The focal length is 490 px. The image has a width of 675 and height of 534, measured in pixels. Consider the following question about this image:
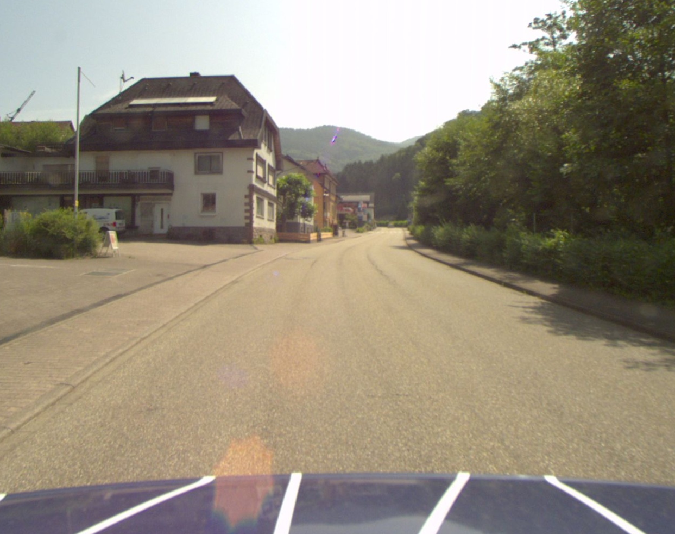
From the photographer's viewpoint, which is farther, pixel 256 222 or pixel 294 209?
pixel 294 209

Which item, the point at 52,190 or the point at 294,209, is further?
the point at 294,209

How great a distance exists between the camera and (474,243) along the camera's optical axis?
21.2m

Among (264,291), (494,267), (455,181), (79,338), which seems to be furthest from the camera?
(455,181)

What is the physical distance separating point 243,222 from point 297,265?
1402 cm

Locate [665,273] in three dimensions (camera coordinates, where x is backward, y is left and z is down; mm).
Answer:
(-8992, -5523, 67)

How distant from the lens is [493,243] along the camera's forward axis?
18021 mm

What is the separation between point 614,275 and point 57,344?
33.4 feet

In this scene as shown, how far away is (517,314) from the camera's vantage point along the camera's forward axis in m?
9.69

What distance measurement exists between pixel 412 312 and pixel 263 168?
28.2 meters

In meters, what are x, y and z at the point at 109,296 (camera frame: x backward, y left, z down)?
(-10.44, 5.01, 0.62)

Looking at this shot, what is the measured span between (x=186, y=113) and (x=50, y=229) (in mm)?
18384

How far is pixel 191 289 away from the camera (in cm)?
1206

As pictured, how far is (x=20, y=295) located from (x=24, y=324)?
293 cm

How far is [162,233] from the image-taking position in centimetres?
3273

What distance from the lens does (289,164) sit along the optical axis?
5127 centimetres

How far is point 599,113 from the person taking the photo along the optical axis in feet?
40.5

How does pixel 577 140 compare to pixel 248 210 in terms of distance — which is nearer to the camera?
pixel 577 140

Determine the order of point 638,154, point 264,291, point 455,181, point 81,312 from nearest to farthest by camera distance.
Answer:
point 81,312 < point 264,291 < point 638,154 < point 455,181

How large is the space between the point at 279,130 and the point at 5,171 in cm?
1997

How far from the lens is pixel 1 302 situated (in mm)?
8994

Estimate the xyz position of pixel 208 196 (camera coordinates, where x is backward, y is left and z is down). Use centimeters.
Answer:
(-3653, 996, -535)

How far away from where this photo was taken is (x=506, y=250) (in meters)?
17.2
